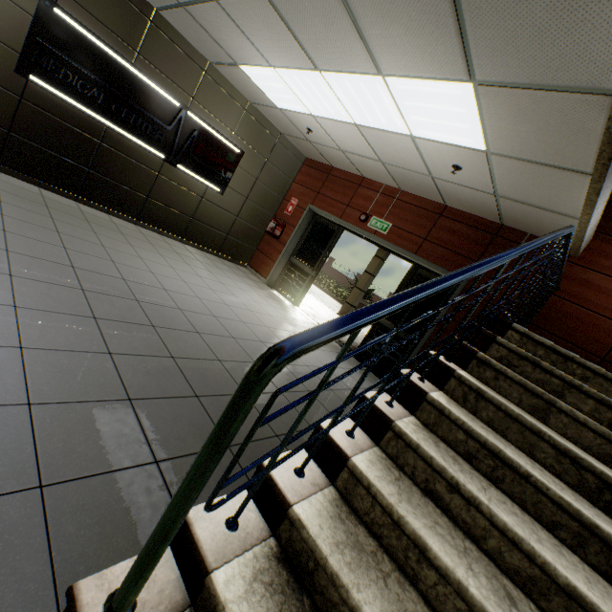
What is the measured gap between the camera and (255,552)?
1150mm

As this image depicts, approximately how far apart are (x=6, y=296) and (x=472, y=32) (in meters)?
3.83

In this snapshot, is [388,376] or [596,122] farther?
[596,122]

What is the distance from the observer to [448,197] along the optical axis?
5.12 meters

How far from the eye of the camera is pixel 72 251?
346 cm

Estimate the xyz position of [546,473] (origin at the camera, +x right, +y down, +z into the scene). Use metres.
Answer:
(1.25, 0.87, 1.59)

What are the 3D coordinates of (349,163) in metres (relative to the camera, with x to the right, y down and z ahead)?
(0.90, -2.97, 6.36)

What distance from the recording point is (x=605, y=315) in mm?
4031

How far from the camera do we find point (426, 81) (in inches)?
114

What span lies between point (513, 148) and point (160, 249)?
5331 millimetres

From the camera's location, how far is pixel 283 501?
122cm

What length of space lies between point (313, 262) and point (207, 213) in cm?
267

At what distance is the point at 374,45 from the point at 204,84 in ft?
13.6

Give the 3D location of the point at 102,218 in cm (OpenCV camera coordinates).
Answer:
(-351, -151, 529)

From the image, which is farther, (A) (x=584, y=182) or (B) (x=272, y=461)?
(A) (x=584, y=182)

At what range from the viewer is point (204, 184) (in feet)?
21.4

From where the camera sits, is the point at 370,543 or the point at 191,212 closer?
the point at 370,543

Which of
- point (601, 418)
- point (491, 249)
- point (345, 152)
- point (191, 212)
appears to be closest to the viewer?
point (601, 418)

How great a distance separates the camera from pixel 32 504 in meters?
1.22

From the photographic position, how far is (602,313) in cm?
405

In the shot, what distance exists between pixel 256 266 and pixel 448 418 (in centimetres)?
705

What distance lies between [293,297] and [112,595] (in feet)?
22.1

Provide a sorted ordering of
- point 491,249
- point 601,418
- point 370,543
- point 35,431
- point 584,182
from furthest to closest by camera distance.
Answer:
point 491,249
point 584,182
point 601,418
point 35,431
point 370,543
